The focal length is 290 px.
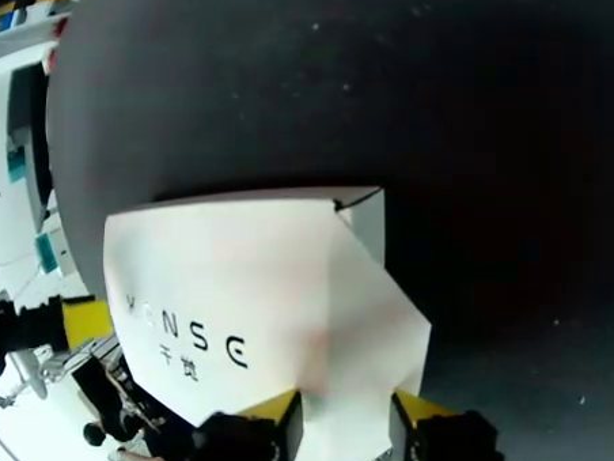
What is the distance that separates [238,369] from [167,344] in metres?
0.064

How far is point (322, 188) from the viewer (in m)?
0.123

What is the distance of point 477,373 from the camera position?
0.371ft

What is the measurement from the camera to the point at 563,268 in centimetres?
8.0

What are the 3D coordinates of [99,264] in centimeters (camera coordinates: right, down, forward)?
(-34.1, 3.6, 37.4)

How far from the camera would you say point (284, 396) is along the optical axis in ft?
0.292

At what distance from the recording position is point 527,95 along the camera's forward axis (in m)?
0.072

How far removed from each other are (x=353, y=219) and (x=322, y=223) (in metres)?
0.011

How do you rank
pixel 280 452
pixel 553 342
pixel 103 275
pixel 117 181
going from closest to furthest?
pixel 280 452 < pixel 553 342 < pixel 117 181 < pixel 103 275

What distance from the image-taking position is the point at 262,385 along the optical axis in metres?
0.106

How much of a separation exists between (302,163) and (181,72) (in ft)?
0.376

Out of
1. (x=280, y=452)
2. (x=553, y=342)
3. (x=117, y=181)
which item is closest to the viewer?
(x=280, y=452)

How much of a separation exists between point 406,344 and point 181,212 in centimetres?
11.2

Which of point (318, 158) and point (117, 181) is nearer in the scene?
point (318, 158)

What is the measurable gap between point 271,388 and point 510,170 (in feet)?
0.422

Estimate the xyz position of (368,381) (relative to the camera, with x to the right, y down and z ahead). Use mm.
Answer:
(22, 56, 94)

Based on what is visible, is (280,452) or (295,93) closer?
(280,452)

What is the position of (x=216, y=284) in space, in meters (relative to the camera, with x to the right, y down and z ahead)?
(-0.038, 0.021, 0.113)

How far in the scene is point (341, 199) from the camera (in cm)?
8.9

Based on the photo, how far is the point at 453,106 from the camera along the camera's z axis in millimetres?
90

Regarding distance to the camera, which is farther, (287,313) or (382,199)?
(382,199)

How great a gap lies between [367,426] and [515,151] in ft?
0.410

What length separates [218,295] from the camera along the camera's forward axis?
0.113 m
